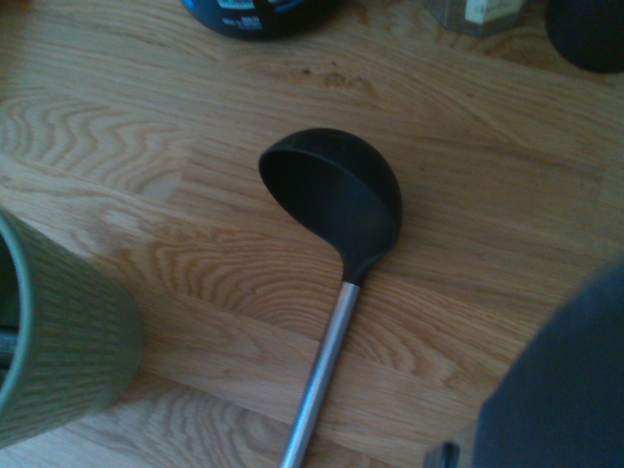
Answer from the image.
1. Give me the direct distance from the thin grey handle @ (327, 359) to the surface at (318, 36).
8.2in
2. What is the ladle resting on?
The ladle is resting on a wooden surface.
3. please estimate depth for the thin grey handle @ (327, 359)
13.4in
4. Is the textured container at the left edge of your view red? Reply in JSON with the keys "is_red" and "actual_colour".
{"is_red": false, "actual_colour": "green"}
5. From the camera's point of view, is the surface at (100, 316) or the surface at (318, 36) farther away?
the surface at (318, 36)
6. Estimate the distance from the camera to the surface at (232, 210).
14.8in
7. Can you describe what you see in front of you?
I see a ladle lying on a wooden surface, with a green textured container to the left, parts of a few other containers along the top edge, and a blurry dark shape at the lower right.
